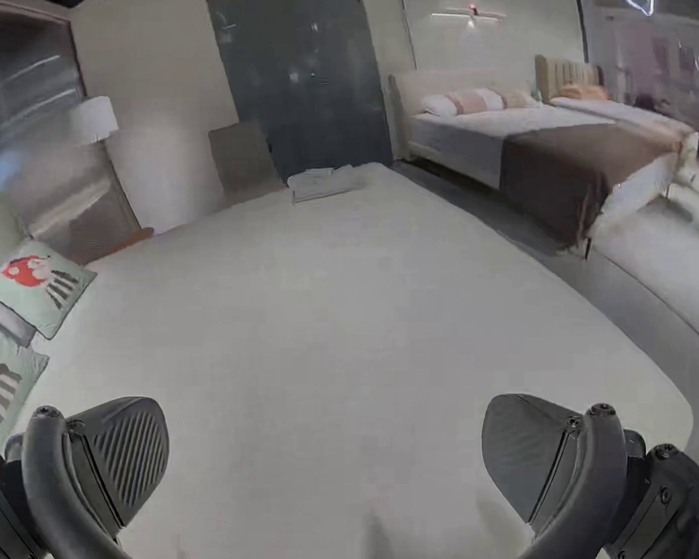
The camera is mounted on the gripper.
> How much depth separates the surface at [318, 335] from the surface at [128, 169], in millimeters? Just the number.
1501
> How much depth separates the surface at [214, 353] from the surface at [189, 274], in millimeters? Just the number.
272
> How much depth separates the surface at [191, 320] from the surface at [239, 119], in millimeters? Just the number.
1638
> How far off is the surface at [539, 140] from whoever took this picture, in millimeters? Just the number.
1321
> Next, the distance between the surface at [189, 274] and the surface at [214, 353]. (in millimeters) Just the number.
389
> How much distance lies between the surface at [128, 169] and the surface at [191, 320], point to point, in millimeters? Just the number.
2471
